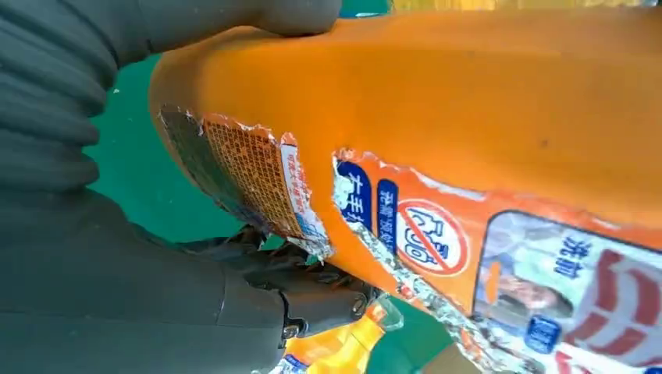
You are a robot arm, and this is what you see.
Tell me the distance from the viewpoint to point (165, 176). (in cm) Format: JSON
=> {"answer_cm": 22.4}
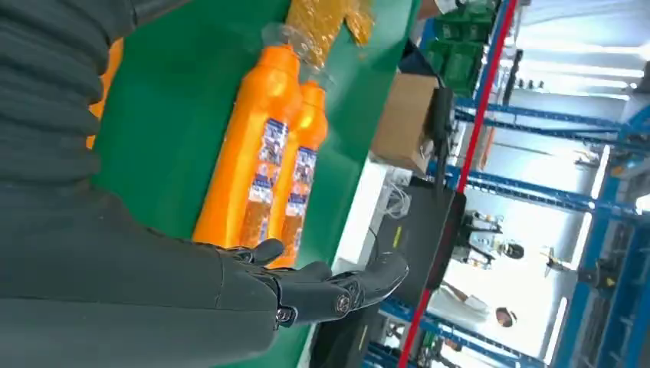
Tell me the distance from the viewpoint to point (399, 67). (in cm) Format: JSON
=> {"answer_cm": 89.1}
